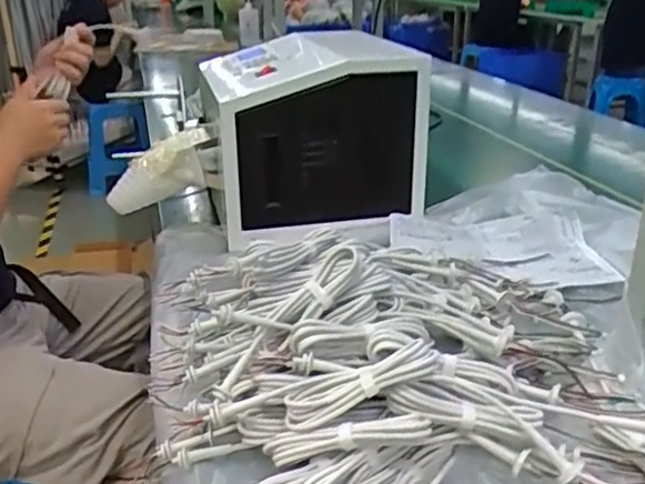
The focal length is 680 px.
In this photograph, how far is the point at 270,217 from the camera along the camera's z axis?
0.972m

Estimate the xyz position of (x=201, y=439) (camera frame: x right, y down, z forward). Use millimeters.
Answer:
(-108, 176, 606)

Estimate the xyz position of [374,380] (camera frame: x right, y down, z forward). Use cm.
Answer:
(4.2, 11.2, 54.8)

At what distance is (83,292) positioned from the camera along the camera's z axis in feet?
4.290

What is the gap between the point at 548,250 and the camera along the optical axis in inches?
38.38

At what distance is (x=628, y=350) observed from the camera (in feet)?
2.162

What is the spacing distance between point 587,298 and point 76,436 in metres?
0.732

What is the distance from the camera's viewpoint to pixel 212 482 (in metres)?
0.545

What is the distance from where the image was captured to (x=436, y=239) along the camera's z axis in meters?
1.036

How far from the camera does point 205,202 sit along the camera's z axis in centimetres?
117.8

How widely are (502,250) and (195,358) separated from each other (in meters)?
0.504

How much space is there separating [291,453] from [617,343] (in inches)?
13.86

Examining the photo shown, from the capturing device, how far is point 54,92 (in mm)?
1057

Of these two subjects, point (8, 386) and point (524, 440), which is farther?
point (8, 386)

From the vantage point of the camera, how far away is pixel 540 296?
0.851 m

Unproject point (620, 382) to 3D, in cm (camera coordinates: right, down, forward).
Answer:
(28.7, 13.5, 65.4)

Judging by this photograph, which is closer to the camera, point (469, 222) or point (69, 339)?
point (469, 222)

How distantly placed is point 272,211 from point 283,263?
25.3 centimetres

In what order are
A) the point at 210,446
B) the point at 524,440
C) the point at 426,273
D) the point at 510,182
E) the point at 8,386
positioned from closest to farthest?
1. the point at 524,440
2. the point at 210,446
3. the point at 426,273
4. the point at 8,386
5. the point at 510,182

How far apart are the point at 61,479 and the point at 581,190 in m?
0.973

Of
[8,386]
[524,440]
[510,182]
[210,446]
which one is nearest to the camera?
[524,440]

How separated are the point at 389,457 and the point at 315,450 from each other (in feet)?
0.205

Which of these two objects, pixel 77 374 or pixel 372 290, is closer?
pixel 372 290
